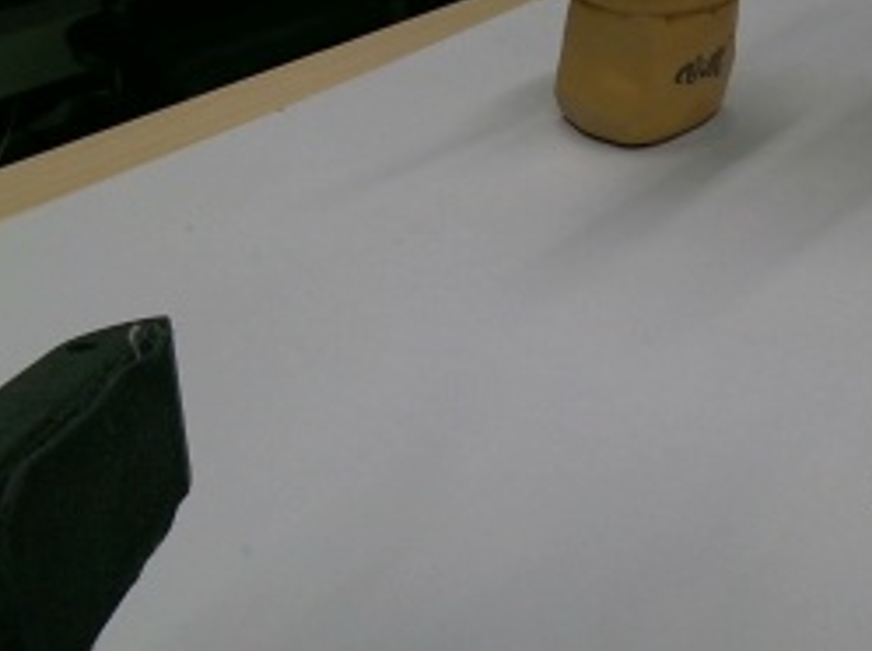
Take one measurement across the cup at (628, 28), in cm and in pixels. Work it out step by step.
True span: about 7.7 cm
Opposite edges: (565, 19), (734, 45)
Span in the image = sqrt((734 - 565)^2 + (45 - 19)^2) = 171 px
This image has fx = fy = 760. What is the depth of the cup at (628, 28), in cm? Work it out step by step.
Distance from the camera = focal length * true span / span in the image = 760 * 7.7 / 171 = 34.2 cm
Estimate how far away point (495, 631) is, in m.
0.182
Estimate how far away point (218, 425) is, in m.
0.237
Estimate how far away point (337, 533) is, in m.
0.205
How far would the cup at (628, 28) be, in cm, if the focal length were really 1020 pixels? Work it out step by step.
Distance from the camera = focal length * true span / span in the image = 1020 * 7.7 / 171 = 45.9 cm
